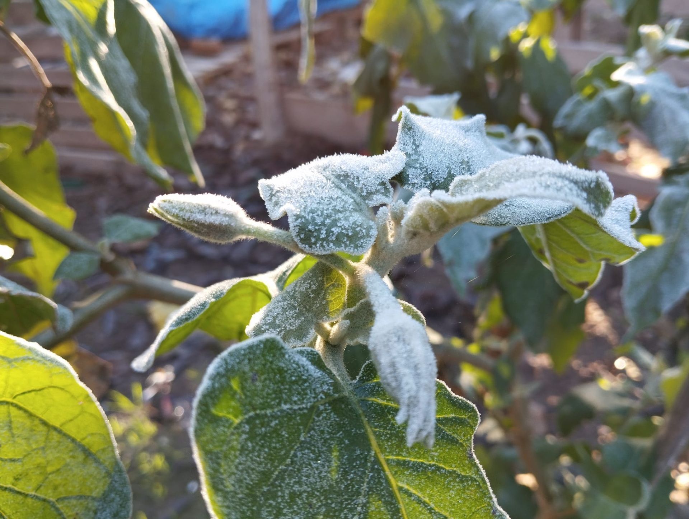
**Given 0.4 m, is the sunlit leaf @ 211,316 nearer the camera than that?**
yes

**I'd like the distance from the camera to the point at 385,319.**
0.197 m

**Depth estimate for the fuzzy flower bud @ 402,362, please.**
0.190 m

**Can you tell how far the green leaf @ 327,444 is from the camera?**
0.209 m

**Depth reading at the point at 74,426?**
0.222 m

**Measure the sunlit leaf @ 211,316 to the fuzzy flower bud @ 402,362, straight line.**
0.103 m

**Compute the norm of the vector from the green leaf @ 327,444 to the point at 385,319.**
0.034 m

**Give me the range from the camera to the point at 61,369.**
0.220 m

